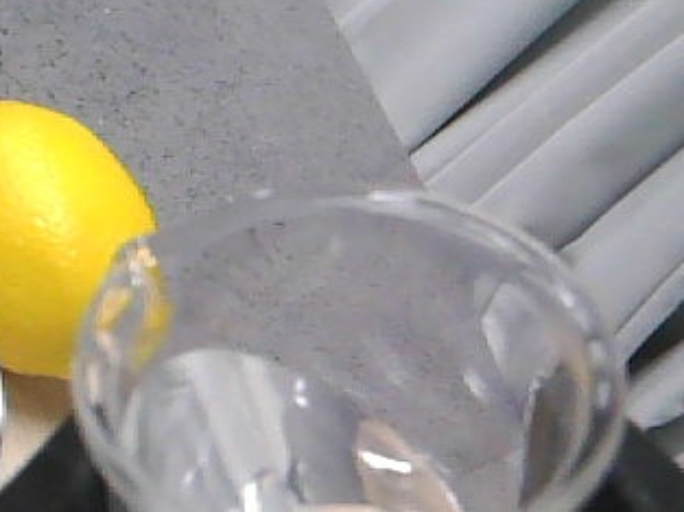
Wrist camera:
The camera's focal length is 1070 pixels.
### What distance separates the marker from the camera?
Not in frame.

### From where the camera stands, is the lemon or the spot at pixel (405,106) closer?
The lemon.

